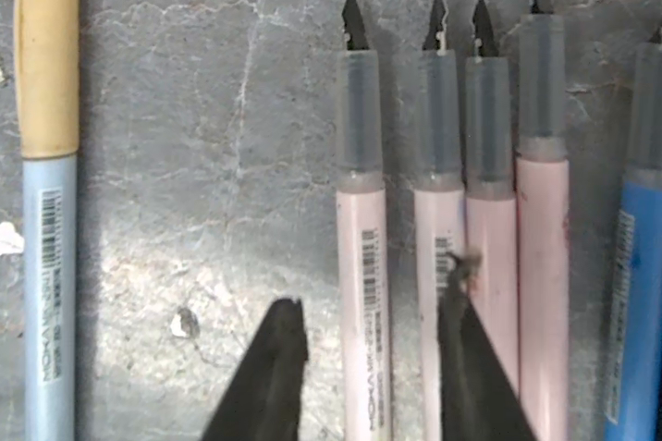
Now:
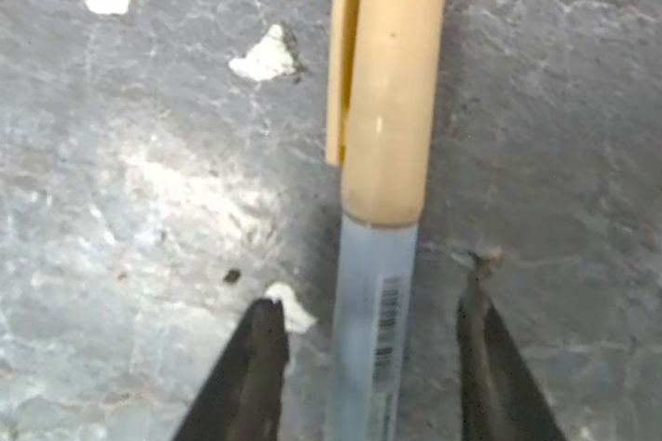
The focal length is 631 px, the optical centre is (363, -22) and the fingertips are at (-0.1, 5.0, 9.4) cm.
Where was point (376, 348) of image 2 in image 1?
[42, 238]
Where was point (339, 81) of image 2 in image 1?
[20, 77]
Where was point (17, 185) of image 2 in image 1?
out of view
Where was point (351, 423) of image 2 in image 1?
[34, 294]
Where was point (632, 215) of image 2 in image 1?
[217, 135]
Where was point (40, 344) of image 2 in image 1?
out of view
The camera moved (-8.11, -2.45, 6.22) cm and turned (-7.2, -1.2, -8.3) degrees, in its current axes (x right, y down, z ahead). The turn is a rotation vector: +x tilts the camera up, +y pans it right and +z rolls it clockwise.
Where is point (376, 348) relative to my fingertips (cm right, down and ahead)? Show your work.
Same point in image 1: (42, 238)
Lens distortion: small
With the camera's turn undone = (42, 238) rotated by (7.2, 1.2, 8.3) degrees = (43, 103)
Parallax in x = 43 − 376 = -333 px
Pixels from centre = 43 − 363 = -320 px
Depth = (focal length × move right − pixels from centre × move ahead) ÷ parallax = (631 × (-8.11) − (-320) × 6.22) ÷ (-333) = (-5117.41 − (-1990.4)) ÷ (-333) = -3127.01 ÷ (-333) = 9.4 cm
Right of the camera ≈ 0.2 cm
Down from the camera ≈ 5.2 cm
Offset = (right, down, depth) − fingertips = (0.2, 5.2, 9.4) − (-0.1, 5.0, 9.4) = (0.3, 0.2, 0.0) cm
Between the fingers? yes
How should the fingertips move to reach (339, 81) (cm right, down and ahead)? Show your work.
Same point in image 1: (20, 77)
Lens distortion: small
With the camera's turn undone = (20, 77) rotated by (7.2, 1.2, 8.3) degrees = (34, -52)
Parallax in x = 34 − 339 = -305 px
Pixels from centre = 34 − 363 = -329 px
Depth = (focal length × move right − pixels from centre × move ahead) ÷ parallax = (631 × (-8.11) − (-329) × 6.22) ÷ (-305) = (-5117.41 − (-2046.38)) ÷ (-305) = -3071.03 ÷ (-305) = 10.1 cm
Right of the camera = (x − centre x) × depth ÷ focal length = (339 − 363) × 10.1 ÷ 631 = -0.4 cm
Down from the camera = (y − centre y) × depth ÷ focal length = (81 − (-22)) × 10.1 ÷ 631 = 1.6 cm
Offset = (right, down, depth) − fingertips = (-0.4, 1.6, 10.1) − (-0.1, 5.0, 9.4) = (-0.3, -3.4, 0.7) cm
Between the fingers? no
